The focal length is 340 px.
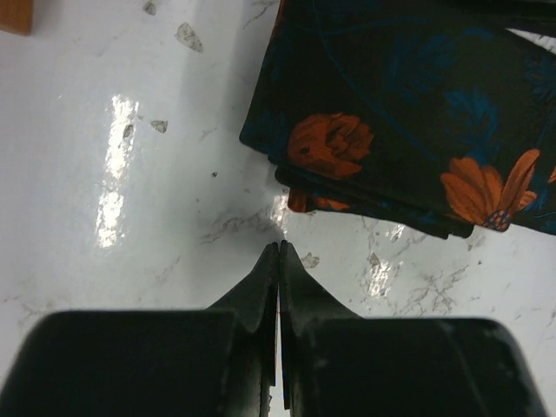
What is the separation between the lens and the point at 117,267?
13.8cm

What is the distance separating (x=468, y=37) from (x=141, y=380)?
99mm

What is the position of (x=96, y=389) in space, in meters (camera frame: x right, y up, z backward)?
(-0.016, -0.016, -0.030)

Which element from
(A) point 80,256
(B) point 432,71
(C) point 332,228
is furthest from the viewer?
(C) point 332,228

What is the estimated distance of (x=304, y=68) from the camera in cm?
9.5

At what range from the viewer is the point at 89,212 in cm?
13.0

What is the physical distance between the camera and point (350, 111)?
93 millimetres

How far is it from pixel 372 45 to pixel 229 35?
62mm

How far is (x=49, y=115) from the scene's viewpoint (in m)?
0.119

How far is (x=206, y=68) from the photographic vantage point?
127 mm

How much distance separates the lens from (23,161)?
0.396 feet

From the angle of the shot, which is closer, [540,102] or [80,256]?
[540,102]

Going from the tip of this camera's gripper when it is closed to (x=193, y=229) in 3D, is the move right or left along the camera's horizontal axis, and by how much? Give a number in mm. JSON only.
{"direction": "left", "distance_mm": 36}

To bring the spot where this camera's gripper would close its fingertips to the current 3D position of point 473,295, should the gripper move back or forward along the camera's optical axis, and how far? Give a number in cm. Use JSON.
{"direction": "forward", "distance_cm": 4.0}

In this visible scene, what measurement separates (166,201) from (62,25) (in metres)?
0.069

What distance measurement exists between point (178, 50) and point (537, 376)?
0.924 ft

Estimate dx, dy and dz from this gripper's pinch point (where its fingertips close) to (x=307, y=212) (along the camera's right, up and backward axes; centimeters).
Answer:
(1.2, 1.7, -0.2)

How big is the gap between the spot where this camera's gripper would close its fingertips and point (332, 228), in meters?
0.028

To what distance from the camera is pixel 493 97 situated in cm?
8.8

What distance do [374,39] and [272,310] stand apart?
7.3 cm

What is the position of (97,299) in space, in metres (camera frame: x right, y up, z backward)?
(-0.077, -0.037, -0.140)

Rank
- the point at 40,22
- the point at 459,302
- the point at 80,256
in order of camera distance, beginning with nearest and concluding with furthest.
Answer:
the point at 40,22, the point at 80,256, the point at 459,302

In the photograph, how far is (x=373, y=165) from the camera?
95mm

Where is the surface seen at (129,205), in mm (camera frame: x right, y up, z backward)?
(-60, 2, -133)

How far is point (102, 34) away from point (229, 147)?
58 mm

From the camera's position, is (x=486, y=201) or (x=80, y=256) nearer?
(x=486, y=201)
